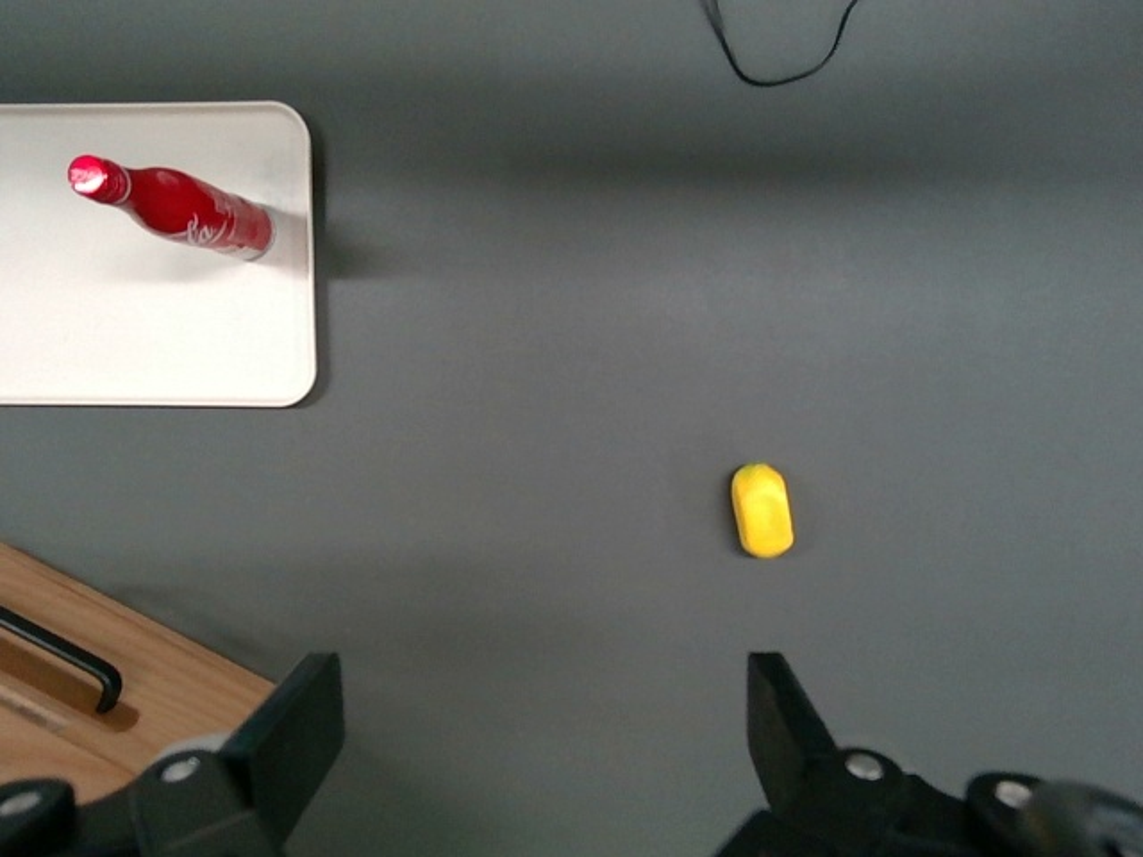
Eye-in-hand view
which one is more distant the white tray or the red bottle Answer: The white tray is further.
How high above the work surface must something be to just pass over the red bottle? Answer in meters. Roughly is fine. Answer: Its top is 0.18 m up.
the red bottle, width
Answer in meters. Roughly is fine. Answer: 0.05 m, roughly.
